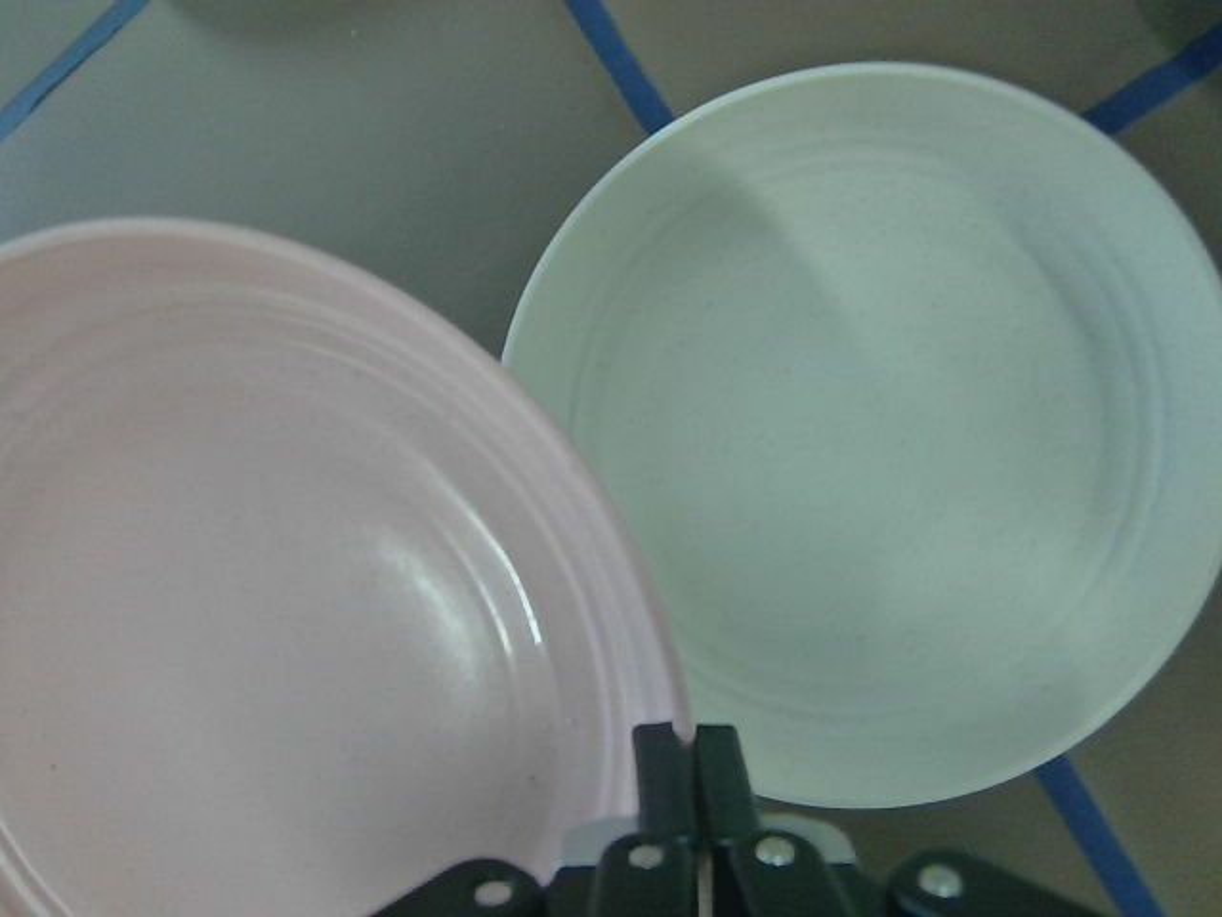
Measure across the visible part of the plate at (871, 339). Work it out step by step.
Actual size: about 19.6 cm
Edge pixels: (739, 91), (1087, 735)
Size in the image = sqrt((1087 - 739)^2 + (735 - 91)^2) = 732 px
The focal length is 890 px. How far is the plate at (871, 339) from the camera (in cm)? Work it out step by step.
Depth = focal length * actual size / size in the image = 890 * 19.6 / 732 = 23.8 cm
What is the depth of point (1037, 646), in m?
0.248
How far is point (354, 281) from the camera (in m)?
0.153
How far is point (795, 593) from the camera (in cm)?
26.8
